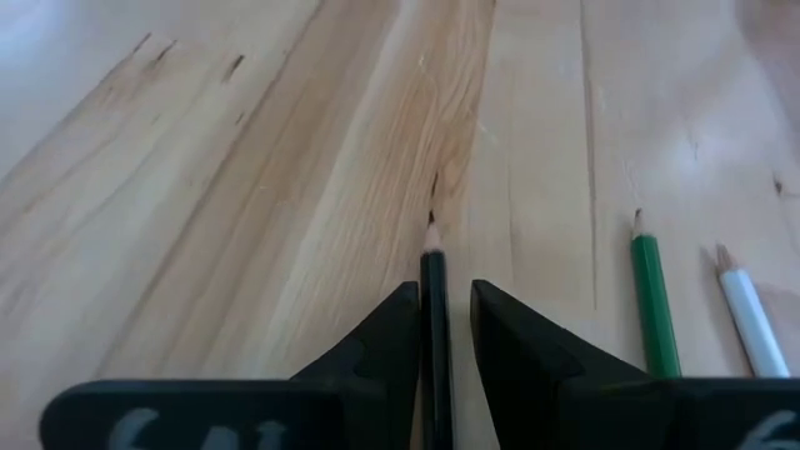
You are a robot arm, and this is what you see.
- In pixel coordinates, is x of the dark pencil @ (438, 406) minus x of the green pencil @ (651, 289) positive or negative? Return JSON.
- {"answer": "negative"}
- Tearing strips off a print of this image starting at its bottom, which of the green pencil @ (651, 289) or the dark pencil @ (438, 406) is torn away first? Return JSON.
- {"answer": "the dark pencil"}
- Which of the dark pencil @ (438, 406) or the green pencil @ (651, 289) has the larger y coordinate if y increases downward in the image? Return JSON.
- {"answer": "the dark pencil"}
- If this photo were rotated 180 degrees, would the dark pencil @ (438, 406) end up to the left or right of the green pencil @ (651, 289)? Return JSON.
- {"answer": "right"}
